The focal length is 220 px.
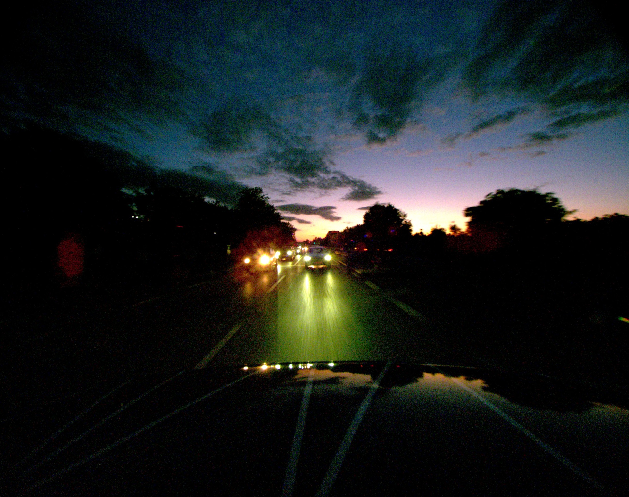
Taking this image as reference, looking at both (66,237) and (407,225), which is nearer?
(66,237)

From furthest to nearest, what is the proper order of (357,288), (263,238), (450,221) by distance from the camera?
(263,238)
(450,221)
(357,288)

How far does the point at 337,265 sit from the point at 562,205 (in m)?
39.3

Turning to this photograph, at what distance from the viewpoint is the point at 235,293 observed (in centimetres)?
819

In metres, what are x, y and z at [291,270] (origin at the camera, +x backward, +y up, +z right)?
(-14.90, -1.31, -1.63)

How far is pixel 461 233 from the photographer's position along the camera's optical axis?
30.0 metres

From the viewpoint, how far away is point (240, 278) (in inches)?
469

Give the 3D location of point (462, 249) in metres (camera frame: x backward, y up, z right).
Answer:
(-28.25, 0.25, 18.72)

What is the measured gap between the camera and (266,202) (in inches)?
2116

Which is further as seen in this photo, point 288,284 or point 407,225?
point 407,225

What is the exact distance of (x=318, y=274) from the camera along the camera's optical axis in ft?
40.9

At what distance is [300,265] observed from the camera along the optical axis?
59.8 ft

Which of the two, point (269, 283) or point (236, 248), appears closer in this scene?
point (269, 283)

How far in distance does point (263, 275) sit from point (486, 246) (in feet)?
80.1

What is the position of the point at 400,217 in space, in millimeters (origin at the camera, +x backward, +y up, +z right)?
(-53681, 8152, 20591)

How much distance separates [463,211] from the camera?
2431cm

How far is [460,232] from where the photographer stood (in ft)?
99.8

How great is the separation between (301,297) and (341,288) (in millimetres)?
1773

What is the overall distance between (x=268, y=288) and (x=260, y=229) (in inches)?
1951

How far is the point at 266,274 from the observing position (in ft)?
42.7

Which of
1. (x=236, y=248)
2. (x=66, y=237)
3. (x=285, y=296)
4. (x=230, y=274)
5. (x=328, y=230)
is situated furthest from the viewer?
(x=328, y=230)

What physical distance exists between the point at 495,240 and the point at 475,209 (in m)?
3.77

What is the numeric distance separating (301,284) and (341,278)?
2.08 m
